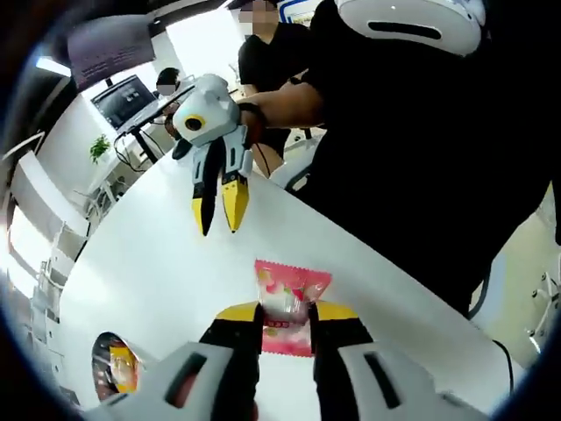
Any idea how far the point at (396, 279) is from the point at (232, 311) (centimeters)? Leave out the unit. 16.9
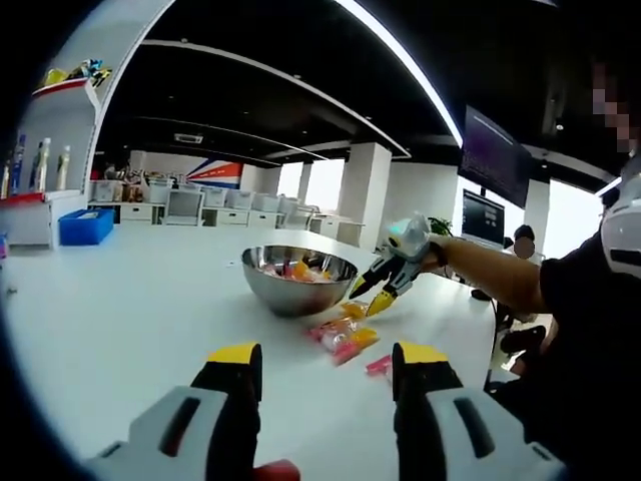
Any idea how far the point at (481, 387) is from the point at (313, 302) (centimeters)? Leave out the unit. 28.1
